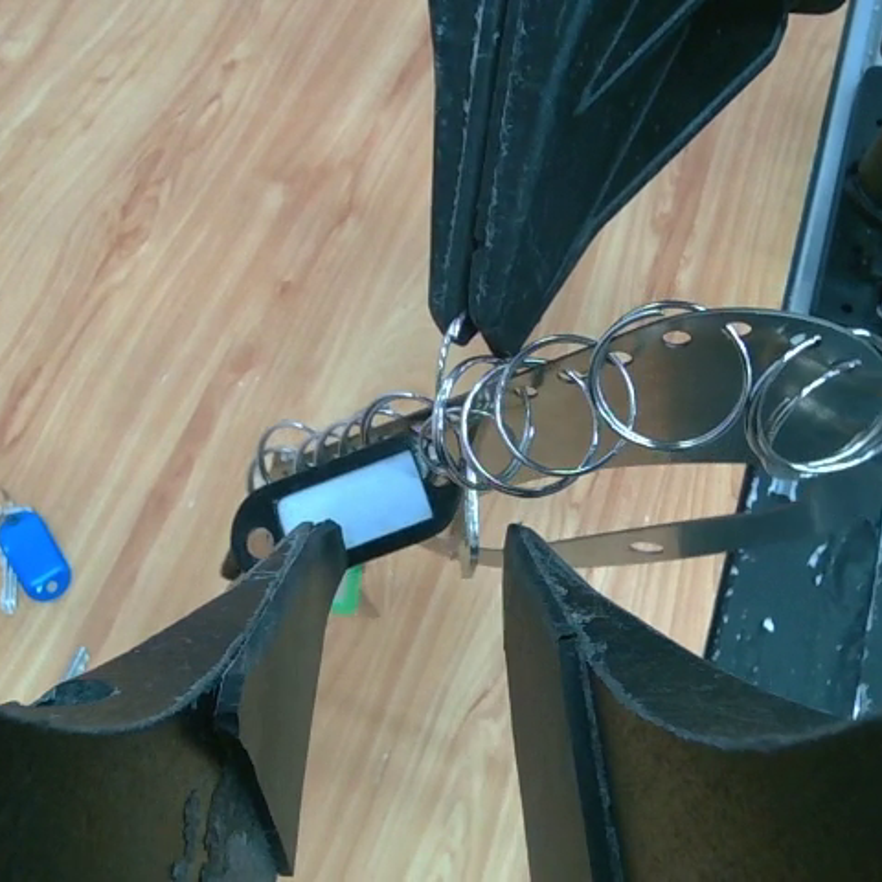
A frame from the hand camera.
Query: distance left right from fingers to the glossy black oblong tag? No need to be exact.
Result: left by 0.01 meters
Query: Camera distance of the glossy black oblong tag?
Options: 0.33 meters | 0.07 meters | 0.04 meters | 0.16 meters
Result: 0.16 meters
